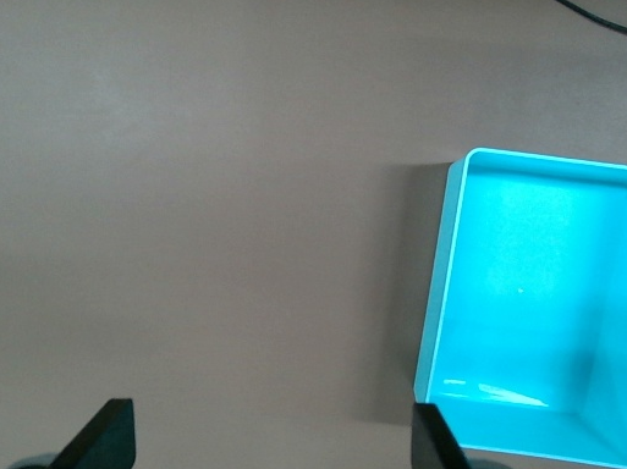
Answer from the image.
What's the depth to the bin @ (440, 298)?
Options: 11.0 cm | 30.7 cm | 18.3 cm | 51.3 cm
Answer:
51.3 cm
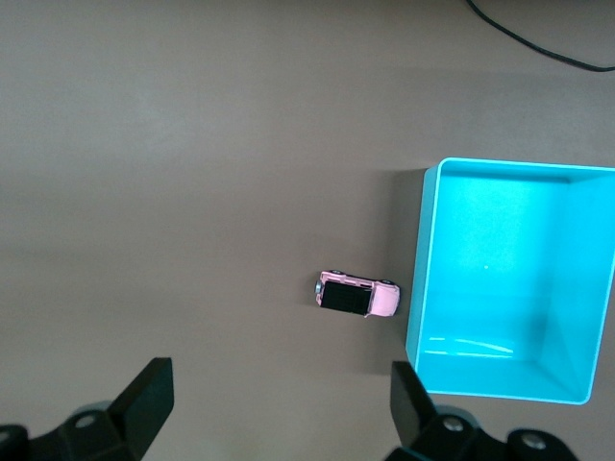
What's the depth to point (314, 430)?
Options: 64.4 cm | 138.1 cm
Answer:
64.4 cm
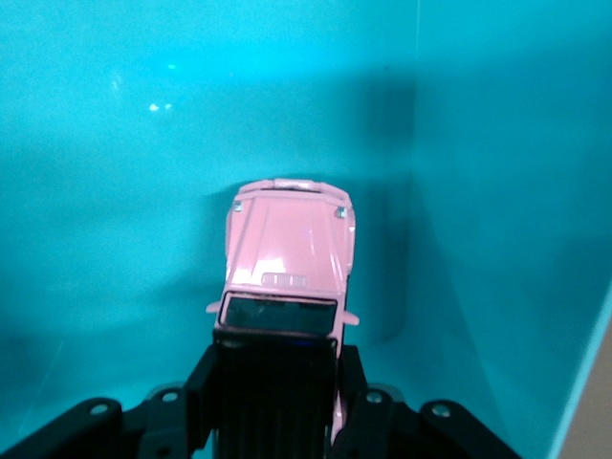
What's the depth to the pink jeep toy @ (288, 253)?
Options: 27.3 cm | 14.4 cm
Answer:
14.4 cm
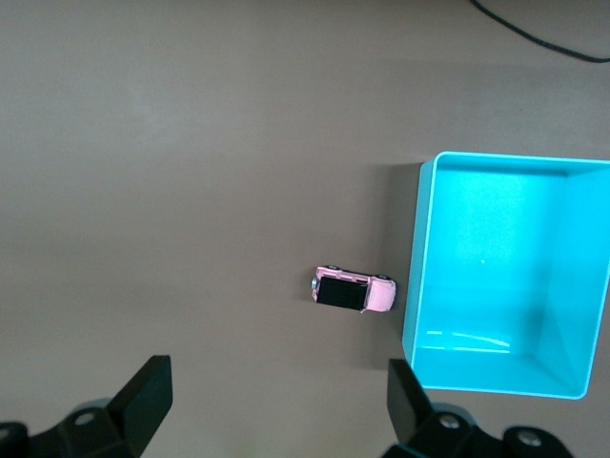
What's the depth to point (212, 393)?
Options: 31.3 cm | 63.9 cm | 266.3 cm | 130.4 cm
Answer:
63.9 cm
